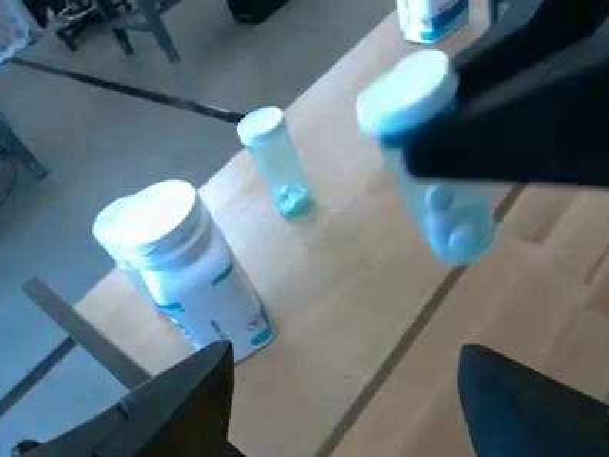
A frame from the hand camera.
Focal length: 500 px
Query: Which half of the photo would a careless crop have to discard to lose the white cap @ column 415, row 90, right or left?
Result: Right.
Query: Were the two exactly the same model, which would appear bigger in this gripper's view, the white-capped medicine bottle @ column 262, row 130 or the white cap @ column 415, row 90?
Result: The white cap.
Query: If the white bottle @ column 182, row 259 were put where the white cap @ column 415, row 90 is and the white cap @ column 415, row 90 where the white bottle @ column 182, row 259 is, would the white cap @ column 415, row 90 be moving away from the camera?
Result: Yes.
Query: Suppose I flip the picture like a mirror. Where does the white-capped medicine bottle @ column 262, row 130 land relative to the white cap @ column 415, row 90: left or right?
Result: Right.
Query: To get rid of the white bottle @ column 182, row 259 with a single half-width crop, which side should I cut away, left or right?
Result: Left.
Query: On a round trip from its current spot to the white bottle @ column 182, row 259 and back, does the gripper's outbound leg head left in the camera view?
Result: Yes.
